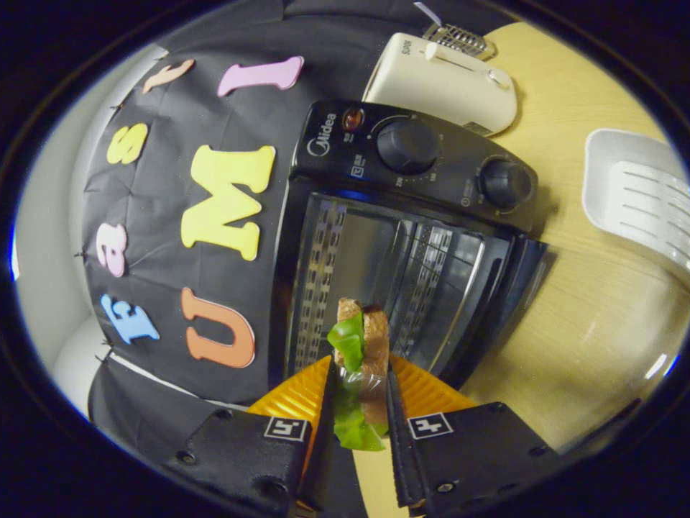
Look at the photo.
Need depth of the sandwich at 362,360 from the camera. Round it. around 11 centimeters
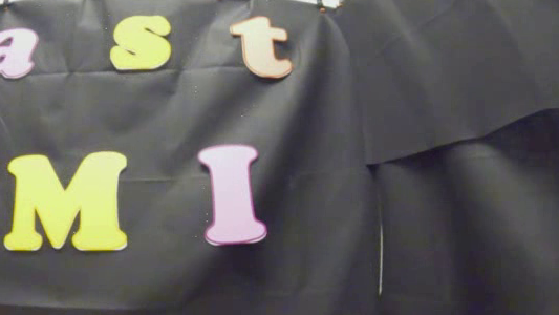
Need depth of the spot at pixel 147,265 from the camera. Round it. around 80 centimeters
